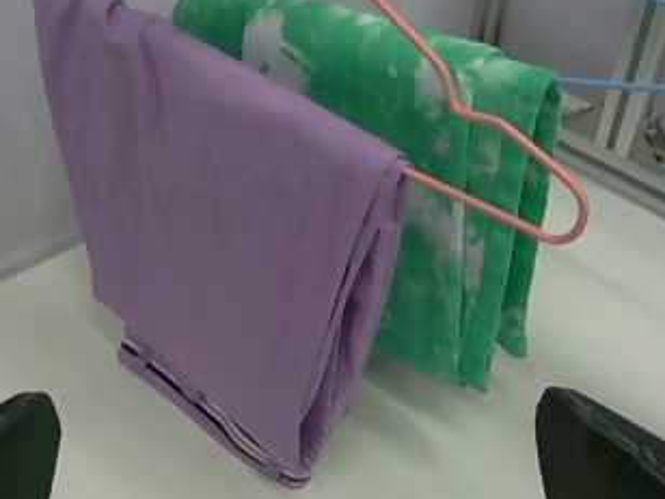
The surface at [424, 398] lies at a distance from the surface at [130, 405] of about 9.1 in.
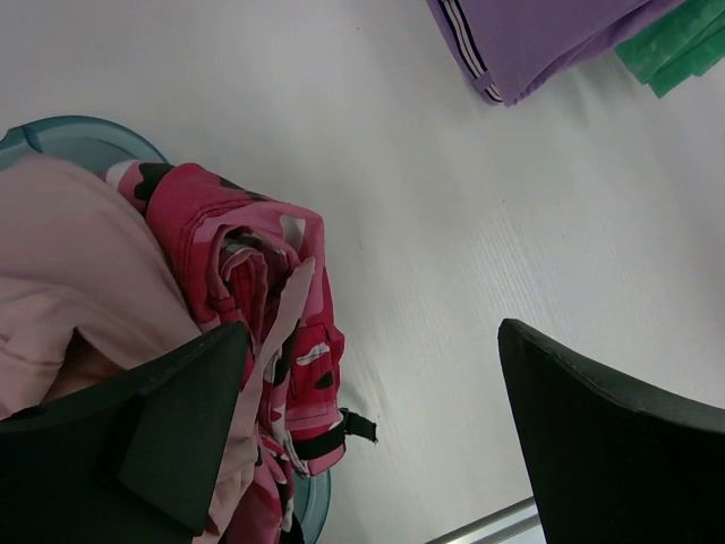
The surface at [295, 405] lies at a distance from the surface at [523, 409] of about 7.9 in.
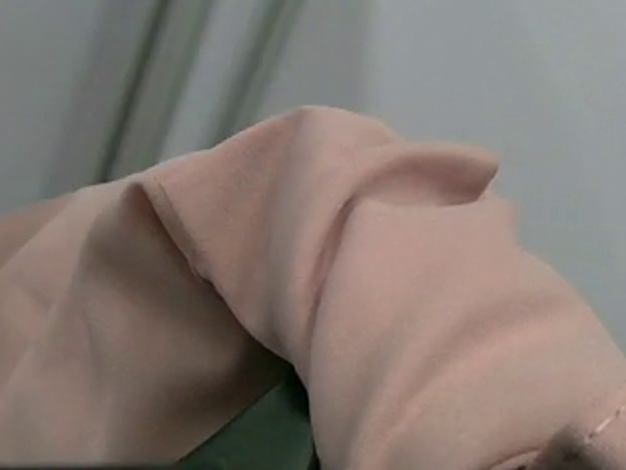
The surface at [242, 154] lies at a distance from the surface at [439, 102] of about 21.4 in.
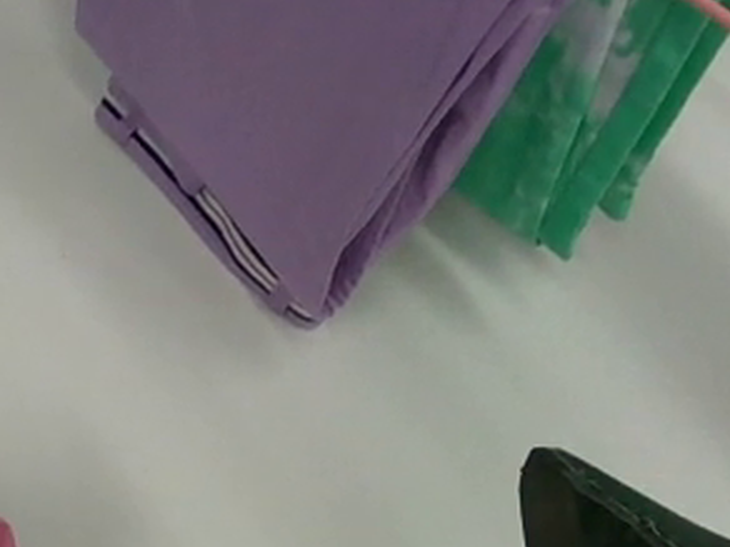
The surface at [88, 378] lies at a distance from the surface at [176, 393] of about 1.9 in.
